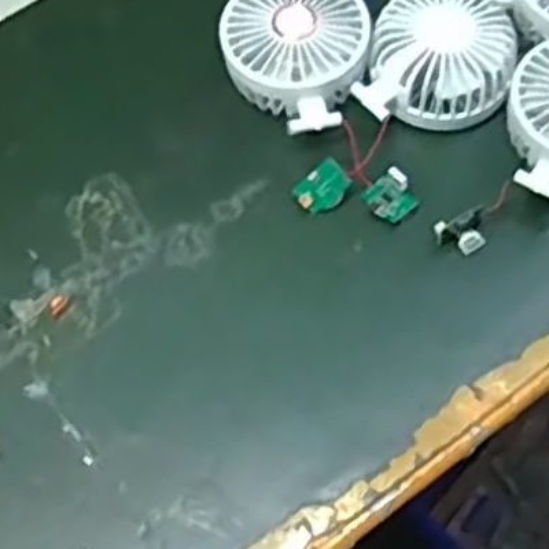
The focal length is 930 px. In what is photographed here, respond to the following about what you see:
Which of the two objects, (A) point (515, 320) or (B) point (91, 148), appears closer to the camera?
(A) point (515, 320)

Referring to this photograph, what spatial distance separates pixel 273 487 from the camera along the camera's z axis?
479 millimetres

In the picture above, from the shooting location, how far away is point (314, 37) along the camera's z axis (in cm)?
54.9

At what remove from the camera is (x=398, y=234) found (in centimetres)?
53.1

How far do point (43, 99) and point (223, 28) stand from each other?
0.124 m

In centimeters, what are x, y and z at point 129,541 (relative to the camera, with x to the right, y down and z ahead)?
(-7.2, 13.4, 47.4)

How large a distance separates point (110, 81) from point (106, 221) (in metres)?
0.096

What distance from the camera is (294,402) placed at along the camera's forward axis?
0.503m

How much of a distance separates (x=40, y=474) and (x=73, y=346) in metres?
0.072

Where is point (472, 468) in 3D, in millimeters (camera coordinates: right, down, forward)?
(246, 241, 1136)

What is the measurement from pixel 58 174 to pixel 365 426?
0.240 m

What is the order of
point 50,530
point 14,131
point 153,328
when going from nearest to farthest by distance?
point 50,530 → point 153,328 → point 14,131

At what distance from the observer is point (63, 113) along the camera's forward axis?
58.9 cm

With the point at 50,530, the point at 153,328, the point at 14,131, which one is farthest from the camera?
the point at 14,131

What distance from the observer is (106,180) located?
56.8cm

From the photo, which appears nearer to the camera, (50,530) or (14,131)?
(50,530)

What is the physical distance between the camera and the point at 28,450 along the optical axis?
50.0cm

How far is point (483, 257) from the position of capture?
0.525 m

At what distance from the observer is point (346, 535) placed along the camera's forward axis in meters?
0.465

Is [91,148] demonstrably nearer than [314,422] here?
No

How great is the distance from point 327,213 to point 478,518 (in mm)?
686

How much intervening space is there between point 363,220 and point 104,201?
0.153 m

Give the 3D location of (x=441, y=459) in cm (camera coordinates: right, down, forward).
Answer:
(8.6, 9.6, 47.6)
